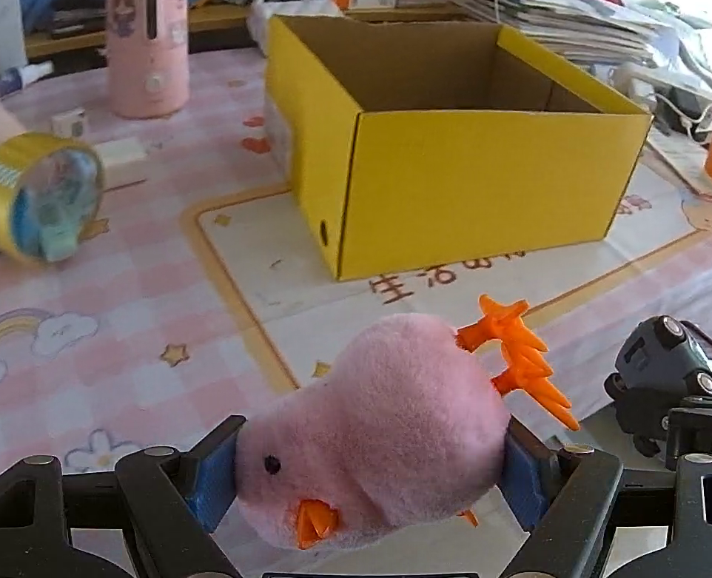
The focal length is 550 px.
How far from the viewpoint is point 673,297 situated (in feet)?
1.34

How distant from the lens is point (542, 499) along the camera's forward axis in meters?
0.09

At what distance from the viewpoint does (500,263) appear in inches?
15.55

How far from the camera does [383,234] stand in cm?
34.8

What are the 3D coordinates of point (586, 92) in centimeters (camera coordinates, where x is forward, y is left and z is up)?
(41.9, -19.3, 16.7)

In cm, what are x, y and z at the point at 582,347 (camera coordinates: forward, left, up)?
(35.9, -15.6, -4.0)

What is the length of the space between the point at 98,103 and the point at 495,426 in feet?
1.86

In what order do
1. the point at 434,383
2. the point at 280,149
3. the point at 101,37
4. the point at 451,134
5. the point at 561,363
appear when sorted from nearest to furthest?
the point at 434,383 → the point at 451,134 → the point at 561,363 → the point at 280,149 → the point at 101,37

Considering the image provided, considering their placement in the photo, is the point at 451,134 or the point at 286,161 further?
the point at 286,161

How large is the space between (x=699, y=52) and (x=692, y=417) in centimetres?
162.7

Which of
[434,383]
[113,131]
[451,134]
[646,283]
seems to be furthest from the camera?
[113,131]

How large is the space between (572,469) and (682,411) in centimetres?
7.2

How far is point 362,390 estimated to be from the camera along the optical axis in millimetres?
117

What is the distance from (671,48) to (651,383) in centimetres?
84.4

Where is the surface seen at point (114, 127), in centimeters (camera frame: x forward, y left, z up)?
(49.5, 23.9, 15.9)

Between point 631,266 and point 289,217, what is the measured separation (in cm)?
27.8

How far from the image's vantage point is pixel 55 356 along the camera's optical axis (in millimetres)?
285

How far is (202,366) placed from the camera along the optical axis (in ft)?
0.97

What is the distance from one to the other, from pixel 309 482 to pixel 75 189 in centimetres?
32.2

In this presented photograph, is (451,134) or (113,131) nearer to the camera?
(451,134)

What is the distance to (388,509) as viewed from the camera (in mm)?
114

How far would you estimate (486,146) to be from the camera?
0.32m
